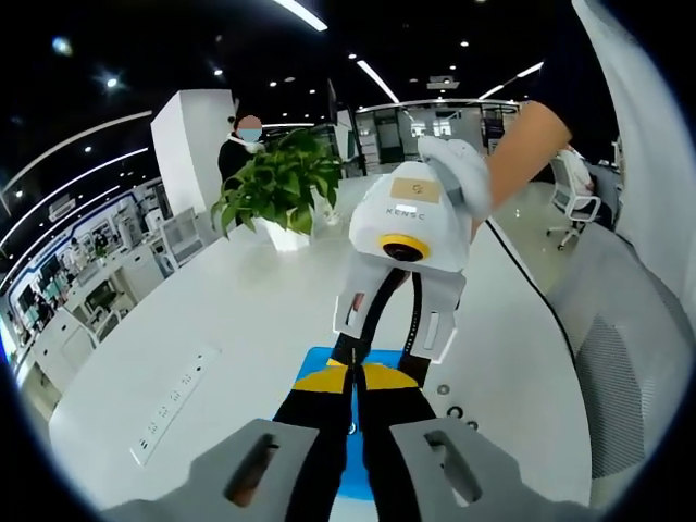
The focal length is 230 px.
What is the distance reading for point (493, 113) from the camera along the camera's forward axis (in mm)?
4172

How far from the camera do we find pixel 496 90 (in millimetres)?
3768

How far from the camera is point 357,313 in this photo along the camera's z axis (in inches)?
6.61

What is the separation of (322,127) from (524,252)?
5.14 m

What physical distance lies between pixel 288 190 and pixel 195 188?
2.85 m

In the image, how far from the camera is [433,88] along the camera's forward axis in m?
4.32

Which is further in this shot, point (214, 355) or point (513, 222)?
point (513, 222)

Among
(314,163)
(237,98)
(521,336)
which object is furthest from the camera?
(237,98)

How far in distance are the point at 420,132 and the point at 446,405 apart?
6111 mm

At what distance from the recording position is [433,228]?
0.10 metres

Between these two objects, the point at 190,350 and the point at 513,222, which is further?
the point at 513,222

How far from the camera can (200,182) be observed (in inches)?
94.58

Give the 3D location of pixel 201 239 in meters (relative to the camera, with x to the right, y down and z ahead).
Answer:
(-1.627, -0.246, 2.099)

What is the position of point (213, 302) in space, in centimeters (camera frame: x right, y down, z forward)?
(-35.3, 10.3, 50.4)

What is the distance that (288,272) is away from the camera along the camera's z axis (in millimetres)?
565

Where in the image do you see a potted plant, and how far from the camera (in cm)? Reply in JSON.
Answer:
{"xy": [284, 184], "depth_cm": 49.9}

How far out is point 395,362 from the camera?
239mm

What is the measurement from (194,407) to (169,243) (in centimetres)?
229.2
